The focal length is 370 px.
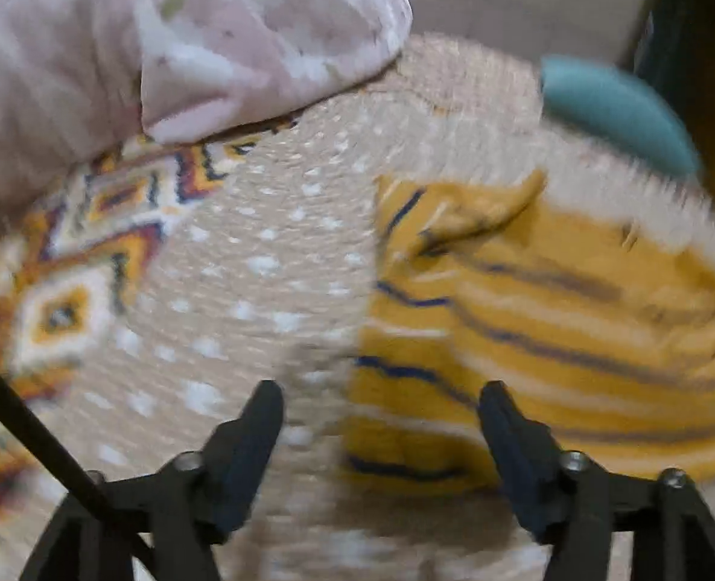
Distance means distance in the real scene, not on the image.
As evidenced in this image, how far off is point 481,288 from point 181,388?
17.0 centimetres

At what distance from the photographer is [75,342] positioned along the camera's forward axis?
174 mm

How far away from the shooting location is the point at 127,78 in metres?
0.27

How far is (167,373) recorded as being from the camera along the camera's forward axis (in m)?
0.17

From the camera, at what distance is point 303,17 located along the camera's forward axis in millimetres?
367

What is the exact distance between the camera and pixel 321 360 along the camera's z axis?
0.19 metres

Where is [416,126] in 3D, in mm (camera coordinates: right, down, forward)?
(71, -207, 432)

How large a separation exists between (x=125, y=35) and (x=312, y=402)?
344 millimetres

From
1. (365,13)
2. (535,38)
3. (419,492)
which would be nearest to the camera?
(419,492)

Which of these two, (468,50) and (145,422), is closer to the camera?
(145,422)

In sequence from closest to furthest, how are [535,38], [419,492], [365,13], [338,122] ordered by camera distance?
[419,492] < [338,122] < [365,13] < [535,38]

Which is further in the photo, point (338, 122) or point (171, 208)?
point (338, 122)

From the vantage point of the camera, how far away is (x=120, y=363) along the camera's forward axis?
16.8 cm

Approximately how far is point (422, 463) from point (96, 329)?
195 millimetres

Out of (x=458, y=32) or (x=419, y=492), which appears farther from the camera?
(x=458, y=32)

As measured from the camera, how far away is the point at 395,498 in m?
0.15

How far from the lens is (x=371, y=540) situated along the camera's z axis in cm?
13.2

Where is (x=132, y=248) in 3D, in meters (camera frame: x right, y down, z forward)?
(-0.161, -0.030, 0.229)

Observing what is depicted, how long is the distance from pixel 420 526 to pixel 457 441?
44mm

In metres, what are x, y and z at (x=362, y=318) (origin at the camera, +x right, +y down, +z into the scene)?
(0.003, 0.016, 0.216)

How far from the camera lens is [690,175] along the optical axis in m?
0.54

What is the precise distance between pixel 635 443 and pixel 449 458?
0.12m
